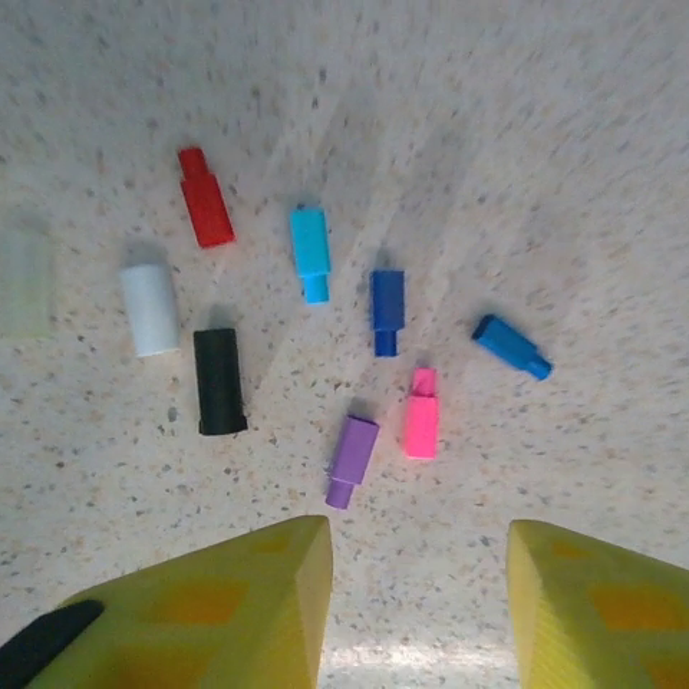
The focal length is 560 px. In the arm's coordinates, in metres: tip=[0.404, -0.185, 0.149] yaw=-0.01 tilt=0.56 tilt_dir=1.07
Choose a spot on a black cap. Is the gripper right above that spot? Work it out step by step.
Black cap: at (214, 345)
Going straight down, the gripper lands at: (325, 436)
Gap right in the picture ≈ -0.040 m
Gap up in the picture ≈ 0.036 m
Picture right, in the arm's axes = (cos(yaw), sin(yaw)) = (cos(-0.01), sin(-0.01)) = (1.000, -0.010)
Picture up, in the arm's axes = (-sin(yaw), cos(yaw)) = (0.010, 1.000)
Move = gap right × picture right + gap up × picture up = -0.040 × (1.000, -0.010) + 0.036 × (0.010, 1.000) = (-0.040, 0.036) m
New position = tip + move = (0.404, -0.185) + (-0.040, 0.036) = (0.364, -0.149) m
Distance to move = √((-0.040)² + 0.036²) = 0.054 m
Lined up (within 0.02 m)? 0.054 ≥ 0.02, so no
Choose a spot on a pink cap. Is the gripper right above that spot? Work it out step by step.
Pink cap: at (421, 424)
Going straight down, the gripper lands at: (325, 436)
Gap right in the picture ≈ 0.036 m
Gap up in the picture ≈ 0.005 m
Picture right, in the arm's axes = (cos(yaw), sin(yaw)) = (cos(-0.01), sin(-0.01)) = (1.000, -0.010)
Picture up, in the arm's axes = (-sin(yaw), cos(yaw)) = (0.010, 1.000)
Move = gap right × picture right + gap up × picture up = 0.036 × (1.000, -0.010) + 0.005 × (0.010, 1.000) = (0.036, 0.005) m
New position = tip + move = (0.404, -0.185) + (0.036, 0.005) = (0.440, -0.180) m
Distance to move = √(0.036² + 0.005²) = 0.036 m
Lined up (within 0.02 m)? 0.036 ≥ 0.02, so no
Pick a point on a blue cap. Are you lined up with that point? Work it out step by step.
Blue cap: at (306, 221)
Going straight down, the gripper lands at: (325, 436)
Gap right in the picture ≈ -0.009 m
Gap up in the picture ≈ 0.081 m
Picture right, in the arm's axes = (cos(yaw), sin(yaw)) = (cos(-0.01), sin(-0.01)) = (1.000, -0.010)
Picture up, in the arm's axes = (-sin(yaw), cos(yaw)) = (0.010, 1.000)
Move = gap right × picture right + gap up × picture up = -0.009 × (1.000, -0.010) + 0.081 × (0.010, 1.000) = (-0.008, 0.081) m
New position = tip + move = (0.404, -0.185) + (-0.008, 0.081) = (0.396, -0.104) m
Distance to move = √((-0.008)² + 0.081²) = 0.081 m
Lined up (within 0.02 m)? 0.081 ≥ 0.02, so no
